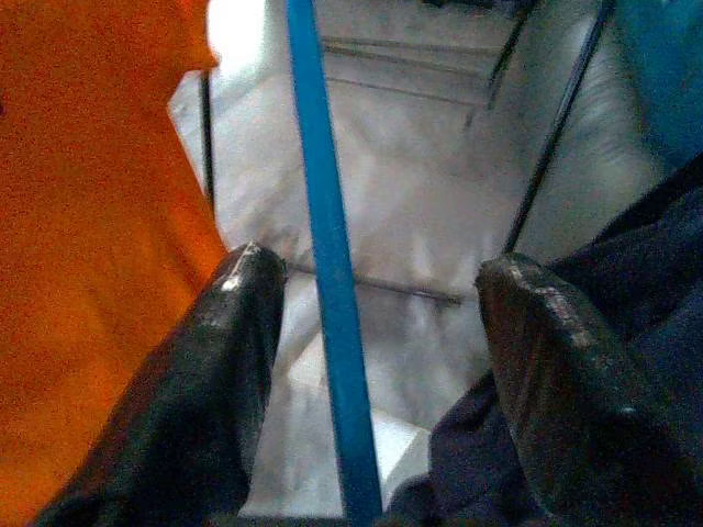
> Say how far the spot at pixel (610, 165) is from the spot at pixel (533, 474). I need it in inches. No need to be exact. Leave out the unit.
23
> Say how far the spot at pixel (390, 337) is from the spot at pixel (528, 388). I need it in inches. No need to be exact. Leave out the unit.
30
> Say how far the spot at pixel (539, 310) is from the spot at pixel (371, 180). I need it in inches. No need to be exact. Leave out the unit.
38
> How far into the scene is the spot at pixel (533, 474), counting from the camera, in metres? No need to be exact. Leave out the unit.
0.08
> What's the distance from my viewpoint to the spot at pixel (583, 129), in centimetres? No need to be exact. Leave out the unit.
62
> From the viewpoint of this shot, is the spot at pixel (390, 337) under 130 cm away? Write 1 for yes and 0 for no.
1
